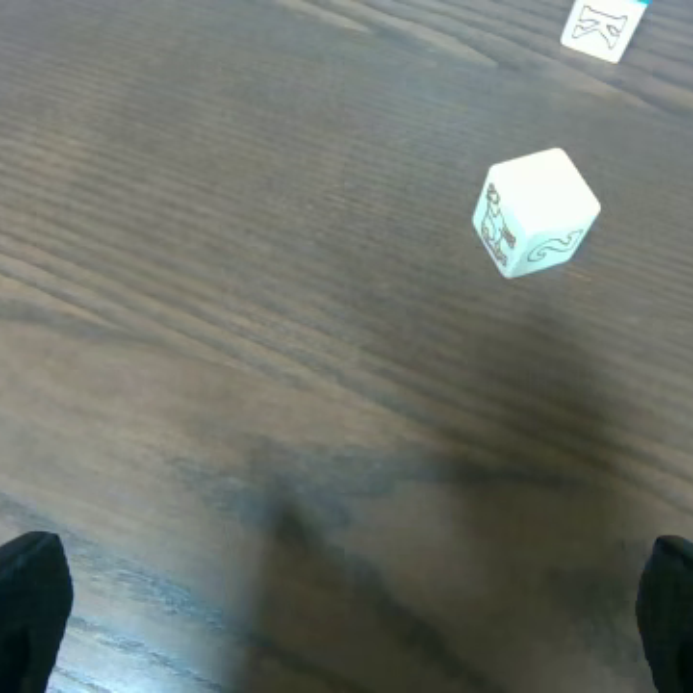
Advance the TCP 8.3 cm along its approach direction: would it remain short of the white block near [539, 208]? yes
Should the end effector go left or right so it's aligned with the white block near [539, 208]? right
